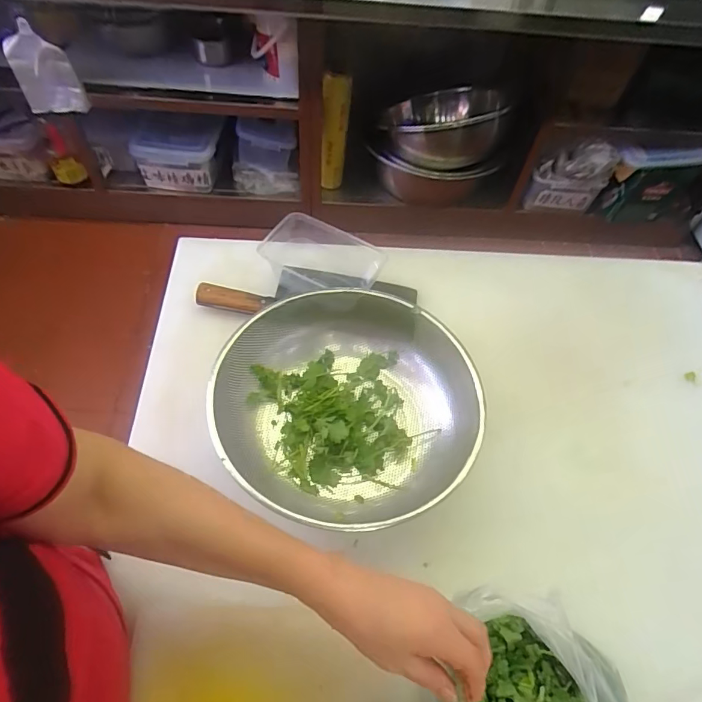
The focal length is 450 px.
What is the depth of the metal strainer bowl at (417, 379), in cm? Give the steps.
Endpoints: (205, 410), (486, 410)
Real span ≈ 34.2 cm
Span in pixels = 486 - 205 = 281 px
Distance from the camera = focal length · real span / span in pixels = 450 · 34.2 / 281 = 54.8 cm
